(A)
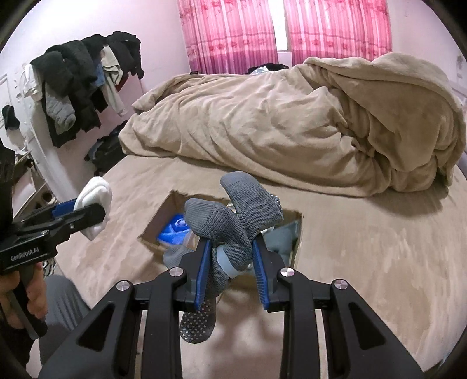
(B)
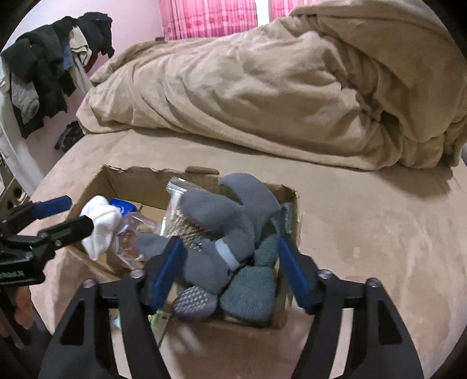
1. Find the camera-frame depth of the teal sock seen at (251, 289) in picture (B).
Around 123 mm
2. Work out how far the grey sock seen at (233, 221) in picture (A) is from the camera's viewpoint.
Around 113 mm
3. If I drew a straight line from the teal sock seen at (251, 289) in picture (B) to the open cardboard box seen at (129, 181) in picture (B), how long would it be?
Around 195 mm
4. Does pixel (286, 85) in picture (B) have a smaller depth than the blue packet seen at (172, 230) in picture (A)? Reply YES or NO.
YES
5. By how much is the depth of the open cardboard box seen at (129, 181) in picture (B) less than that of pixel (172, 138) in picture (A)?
320 mm
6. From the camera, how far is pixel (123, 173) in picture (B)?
Around 203 mm
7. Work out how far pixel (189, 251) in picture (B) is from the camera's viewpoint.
Around 122 mm
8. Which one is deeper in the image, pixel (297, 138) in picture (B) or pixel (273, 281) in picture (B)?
Pixel (297, 138) in picture (B)
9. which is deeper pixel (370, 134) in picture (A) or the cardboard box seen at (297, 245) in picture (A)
Pixel (370, 134) in picture (A)
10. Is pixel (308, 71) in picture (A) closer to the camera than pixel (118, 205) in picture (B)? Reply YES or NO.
NO
